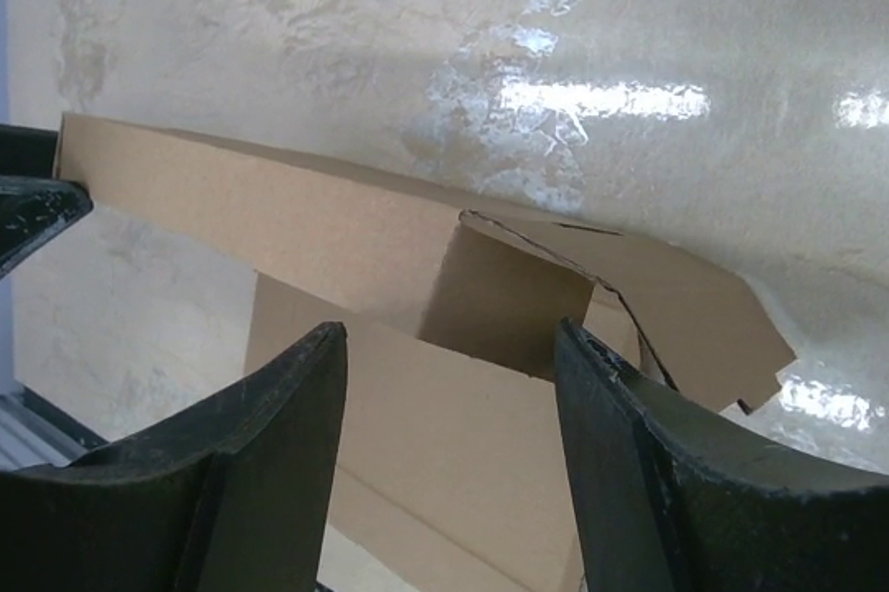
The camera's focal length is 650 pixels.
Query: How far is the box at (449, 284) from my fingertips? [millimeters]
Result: 17
